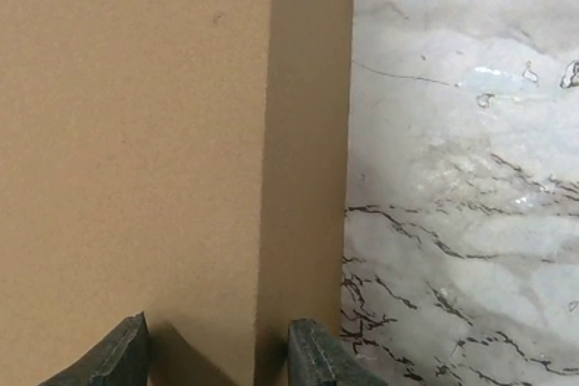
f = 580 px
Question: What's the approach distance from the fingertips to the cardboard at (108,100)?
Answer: 5.9 cm

